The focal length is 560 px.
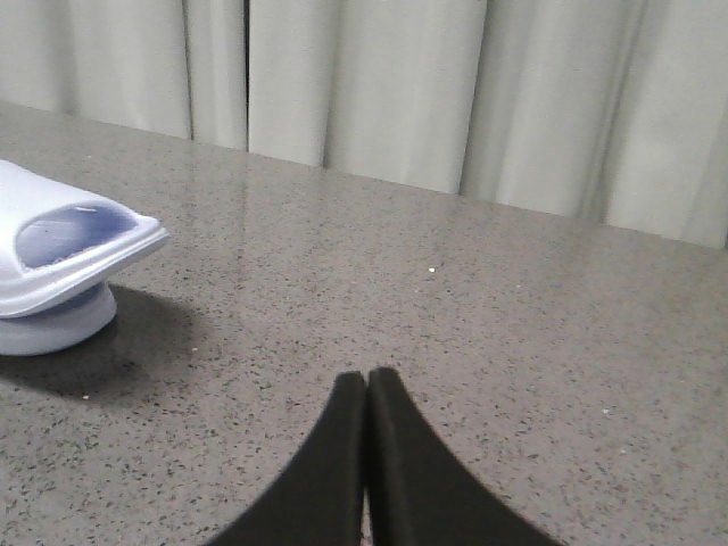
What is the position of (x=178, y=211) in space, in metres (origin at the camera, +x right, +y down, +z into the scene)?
(-0.174, -0.046, 0.511)

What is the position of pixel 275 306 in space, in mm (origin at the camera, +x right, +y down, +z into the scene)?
(-65, 32, 390)

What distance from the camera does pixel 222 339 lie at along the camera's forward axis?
349 mm

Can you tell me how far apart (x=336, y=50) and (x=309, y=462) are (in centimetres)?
61.7

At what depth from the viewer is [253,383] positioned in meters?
0.316

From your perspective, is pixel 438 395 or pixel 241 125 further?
pixel 241 125

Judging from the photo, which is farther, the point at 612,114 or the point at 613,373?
the point at 612,114

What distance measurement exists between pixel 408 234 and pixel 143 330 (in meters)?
0.267

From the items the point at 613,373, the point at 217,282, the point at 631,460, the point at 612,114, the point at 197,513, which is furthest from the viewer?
the point at 612,114

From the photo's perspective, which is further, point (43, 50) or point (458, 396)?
point (43, 50)

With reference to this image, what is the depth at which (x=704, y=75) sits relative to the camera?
562 mm

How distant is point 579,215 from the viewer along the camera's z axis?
64.8 centimetres

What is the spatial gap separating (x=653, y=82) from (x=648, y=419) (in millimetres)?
391

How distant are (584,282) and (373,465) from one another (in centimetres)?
44.2

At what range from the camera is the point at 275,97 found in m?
0.650

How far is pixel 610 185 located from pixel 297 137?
36.6cm

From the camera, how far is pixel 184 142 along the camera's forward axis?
2.262 ft

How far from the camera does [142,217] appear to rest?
304 mm

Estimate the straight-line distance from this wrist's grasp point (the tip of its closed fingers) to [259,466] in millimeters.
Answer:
169

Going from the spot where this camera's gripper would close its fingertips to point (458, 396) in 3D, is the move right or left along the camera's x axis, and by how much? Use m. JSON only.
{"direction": "right", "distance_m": 0.053}

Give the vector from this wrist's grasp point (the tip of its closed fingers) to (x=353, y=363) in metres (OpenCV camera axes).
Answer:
(-0.010, 0.031, 0.227)

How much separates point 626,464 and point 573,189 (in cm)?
39.6

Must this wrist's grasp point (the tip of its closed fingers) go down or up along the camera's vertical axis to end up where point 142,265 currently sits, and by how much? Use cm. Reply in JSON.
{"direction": "up", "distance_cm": 2.9}

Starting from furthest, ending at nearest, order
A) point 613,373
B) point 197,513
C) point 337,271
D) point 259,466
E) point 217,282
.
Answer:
point 337,271 > point 217,282 > point 613,373 > point 259,466 > point 197,513

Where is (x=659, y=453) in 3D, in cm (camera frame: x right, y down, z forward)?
(16.0, 10.6, 30.9)

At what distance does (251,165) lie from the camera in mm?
649

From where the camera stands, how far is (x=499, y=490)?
0.271 m
